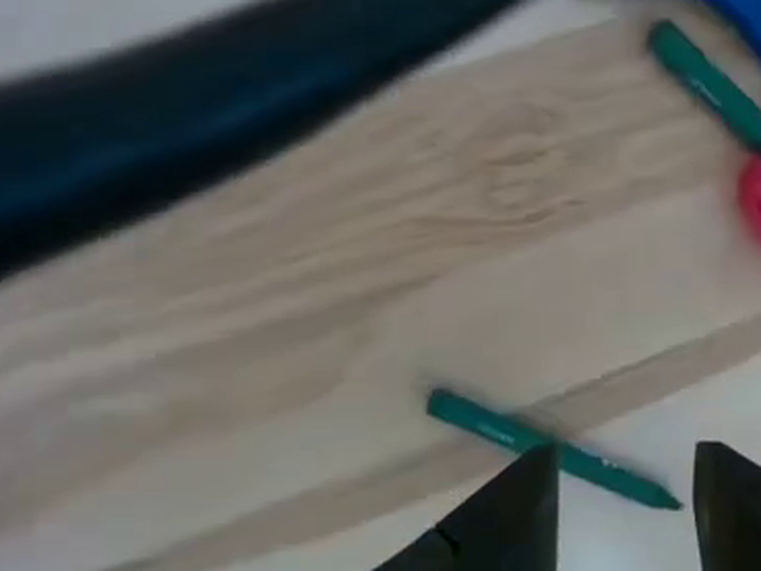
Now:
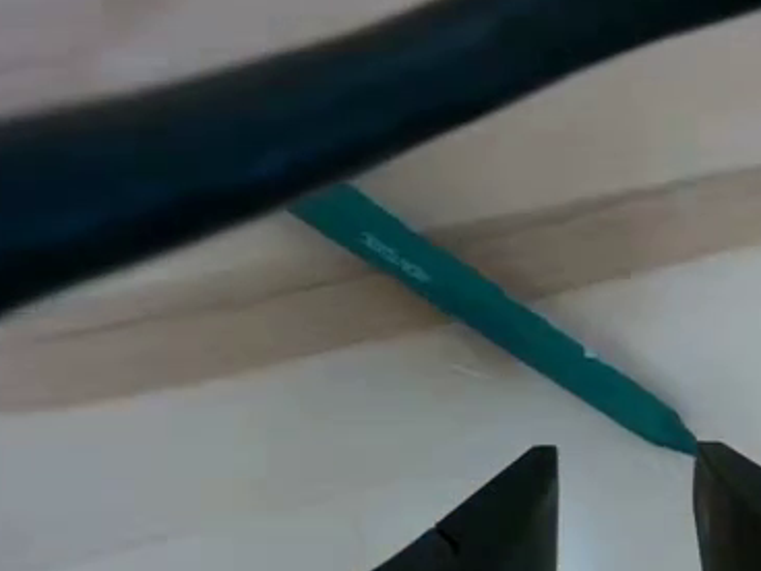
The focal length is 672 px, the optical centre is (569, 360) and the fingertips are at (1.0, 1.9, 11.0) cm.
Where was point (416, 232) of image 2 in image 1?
[501, 415]
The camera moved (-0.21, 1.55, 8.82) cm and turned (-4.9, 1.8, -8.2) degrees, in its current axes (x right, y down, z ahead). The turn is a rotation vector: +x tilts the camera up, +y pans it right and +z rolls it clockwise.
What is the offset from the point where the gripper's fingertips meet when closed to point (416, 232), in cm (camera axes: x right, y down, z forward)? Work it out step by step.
In image 1: (501, 415)
Lens distortion: small
With the camera's turn undone = (501, 415) rotated by (4.9, -1.8, 8.2) degrees = (477, 346)
Disparity in y = 346 - 232 = 114 px
Pixels from centre = 346 - 360 = -14 px
Depth = (focal length · move down - pixels from centre · move ahead) / disparity = (672 · 1.55 - (-14) · 8.82) / 114 = (1041.6 - (-123.48)) / 114 = 1165.08 / 114 = 10.2 cm
Right of the camera = (x - centre x) · depth / focal length = (416 - 569) · 10.2 / 672 = -2.3 cm
Down from the camera = (y - centre y) · depth / focal length = (232 - 360) · 10.2 / 672 = -1.9 cm
Offset = (right, down, depth) - fingertips = (-2.3, -1.9, 10.2) - (1.0, 1.9, 11.0) = (-3.3, -3.8, -0.8) cm
Between the fingers? no
